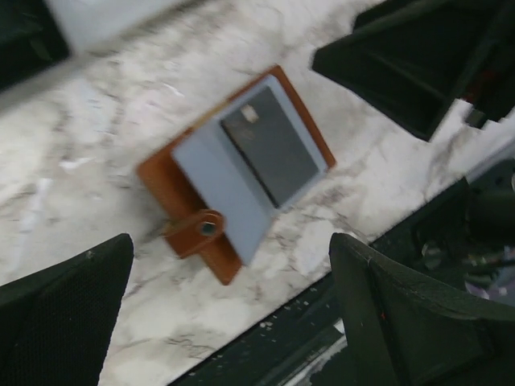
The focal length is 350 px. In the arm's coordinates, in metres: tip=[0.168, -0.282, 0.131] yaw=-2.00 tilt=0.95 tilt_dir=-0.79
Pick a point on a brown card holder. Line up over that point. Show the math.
Brown card holder: at (193, 231)
Spot straight below the gripper: (185, 227)
Offset right in the image: about 0.004 m
Offset up in the image: about -0.002 m
Image right, in the arm's axes = (cos(yaw), sin(yaw)) = (cos(-2.00), sin(-2.00)) = (-0.416, -0.909)
Image up, in the arm's axes = (-sin(yaw), cos(yaw)) = (0.909, -0.416)
Move = offset right * image right + offset up * image up = 0.004 * (-0.416, -0.909) + (-0.002) * (0.909, -0.416) = (-0.003, -0.003) m
Target = tip + move = (0.168, -0.282) + (-0.003, -0.003) = (0.165, -0.285) m
Distance to move = sqrt((-0.003)^2 + (-0.003)^2) = 0.004 m
Lined up to begin with (within 0.02 m)? 0.004 < 0.02, so yes
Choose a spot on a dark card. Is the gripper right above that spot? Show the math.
Dark card: at (257, 126)
Spot straight below the gripper: (185, 227)
Offset right in the image: about 0.068 m
Offset up in the image: about 0.072 m
Image right, in the arm's axes = (cos(yaw), sin(yaw)) = (cos(-2.00), sin(-2.00)) = (-0.416, -0.909)
Image up, in the arm's axes = (-sin(yaw), cos(yaw)) = (0.909, -0.416)
Move = offset right * image right + offset up * image up = 0.068 * (-0.416, -0.909) + 0.072 * (0.909, -0.416) = (0.037, -0.092) m
Target = tip + move = (0.168, -0.282) + (0.037, -0.092) = (0.205, -0.374) m
Distance to move = sqrt(0.037^2 + (-0.092)^2) = 0.099 m
Lined up (within 0.02 m)? 0.099 >= 0.02, so no
